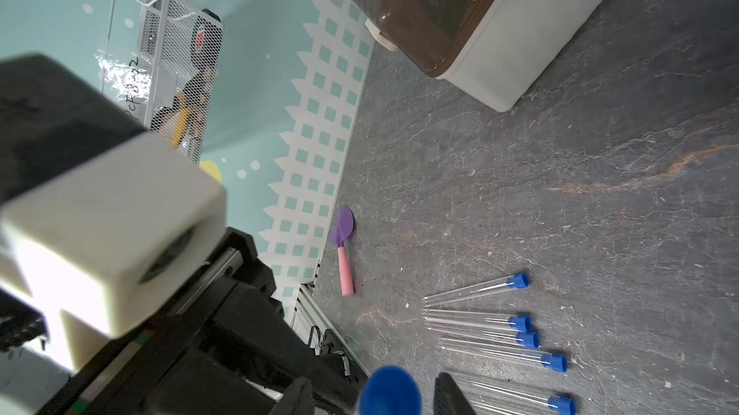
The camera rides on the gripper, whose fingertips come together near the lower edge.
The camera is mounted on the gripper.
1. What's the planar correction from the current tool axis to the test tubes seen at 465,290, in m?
You'd move 0.129m to the right and 0.139m down.
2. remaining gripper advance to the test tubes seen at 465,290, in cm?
The test tubes seen at 465,290 is 25.4cm ahead.
